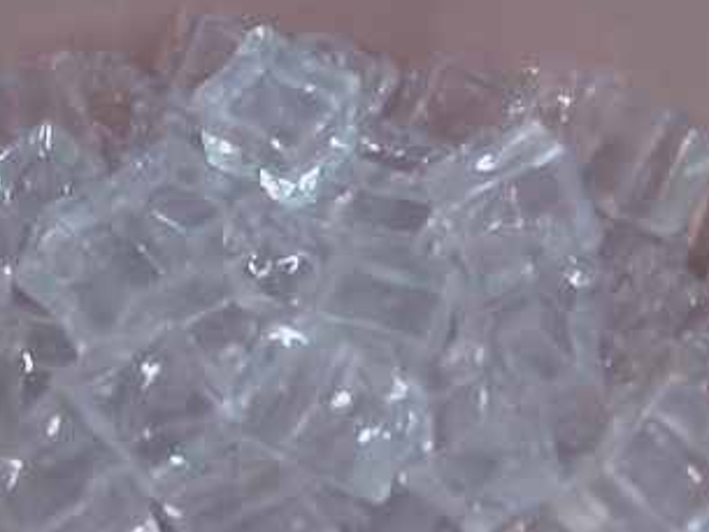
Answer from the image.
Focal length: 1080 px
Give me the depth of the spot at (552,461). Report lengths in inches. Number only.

7

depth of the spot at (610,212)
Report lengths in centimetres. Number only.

23

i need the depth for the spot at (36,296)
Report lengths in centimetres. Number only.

19

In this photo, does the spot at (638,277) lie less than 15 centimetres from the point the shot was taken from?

no

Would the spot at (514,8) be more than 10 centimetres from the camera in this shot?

yes

